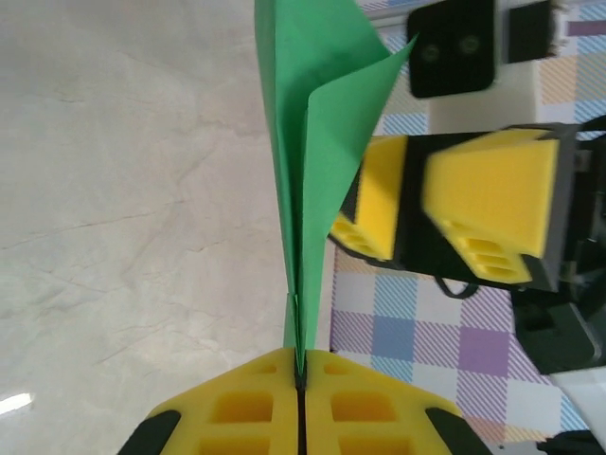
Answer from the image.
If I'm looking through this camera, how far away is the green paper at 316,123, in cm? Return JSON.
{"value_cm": 9.0}

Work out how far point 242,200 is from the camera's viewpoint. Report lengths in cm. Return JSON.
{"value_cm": 43.5}

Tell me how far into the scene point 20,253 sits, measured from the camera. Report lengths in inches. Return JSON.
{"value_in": 8.4}

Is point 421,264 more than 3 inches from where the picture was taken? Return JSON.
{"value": true}

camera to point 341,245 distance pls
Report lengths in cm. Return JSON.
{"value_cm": 17.4}

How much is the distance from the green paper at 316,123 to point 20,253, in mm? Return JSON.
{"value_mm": 210}

